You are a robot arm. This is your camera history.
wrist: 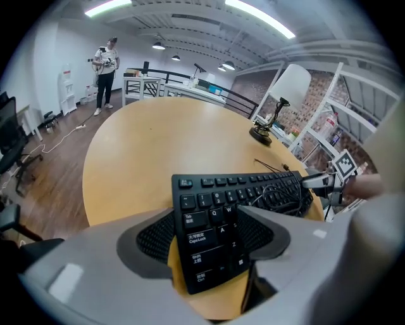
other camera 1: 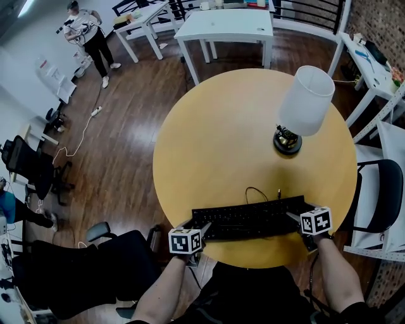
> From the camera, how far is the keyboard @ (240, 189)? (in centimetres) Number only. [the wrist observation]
12.2
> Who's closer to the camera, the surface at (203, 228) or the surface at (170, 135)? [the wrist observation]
surface at (203, 228)
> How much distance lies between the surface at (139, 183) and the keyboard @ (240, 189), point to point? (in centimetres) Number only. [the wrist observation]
13.7
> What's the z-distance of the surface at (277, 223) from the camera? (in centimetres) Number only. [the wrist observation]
5.1
